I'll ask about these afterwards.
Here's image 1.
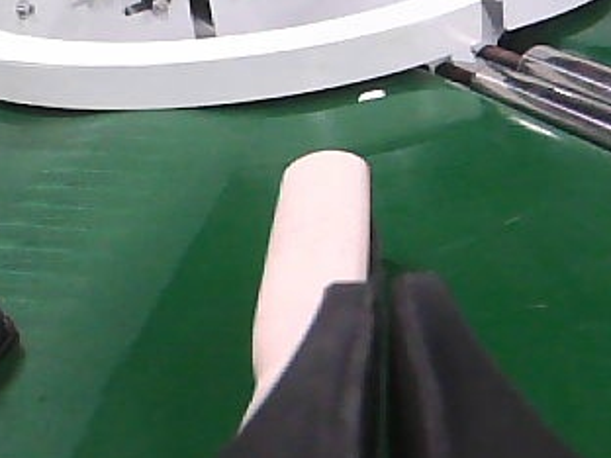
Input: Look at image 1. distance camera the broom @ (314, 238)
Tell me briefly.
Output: Maybe 36.8 centimetres.
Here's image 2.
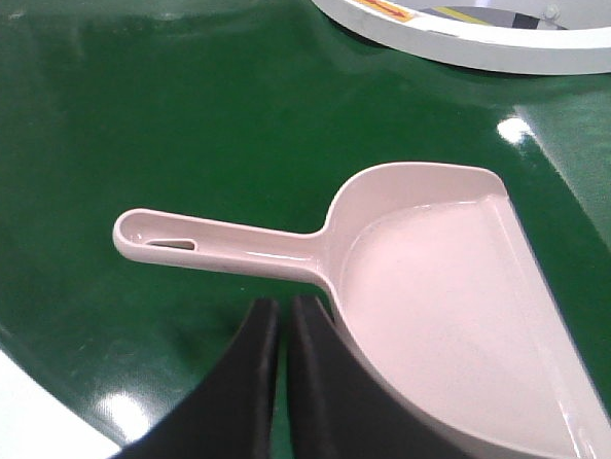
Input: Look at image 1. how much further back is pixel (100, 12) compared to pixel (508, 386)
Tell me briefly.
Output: Pixel (100, 12) sits 93.0 centimetres further back.
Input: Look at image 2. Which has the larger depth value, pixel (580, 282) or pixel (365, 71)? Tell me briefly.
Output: Pixel (365, 71) is further away.
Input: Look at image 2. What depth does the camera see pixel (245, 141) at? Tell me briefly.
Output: Pixel (245, 141) sits about 48.2 centimetres away.
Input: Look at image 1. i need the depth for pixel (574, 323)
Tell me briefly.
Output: Approximately 39.3 centimetres.
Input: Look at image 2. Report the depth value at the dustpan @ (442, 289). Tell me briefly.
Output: I'd estimate 37.0 centimetres.
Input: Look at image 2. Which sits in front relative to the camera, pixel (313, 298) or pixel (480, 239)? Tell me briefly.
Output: Pretty sure it's pixel (313, 298).
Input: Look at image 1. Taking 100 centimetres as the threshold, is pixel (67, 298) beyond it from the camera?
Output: No
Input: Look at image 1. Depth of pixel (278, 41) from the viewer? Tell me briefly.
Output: 61.4 centimetres.
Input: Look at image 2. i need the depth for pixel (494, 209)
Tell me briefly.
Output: Pixel (494, 209) sits about 42.1 centimetres away.
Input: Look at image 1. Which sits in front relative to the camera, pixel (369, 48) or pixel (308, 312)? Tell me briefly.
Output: Pixel (308, 312).
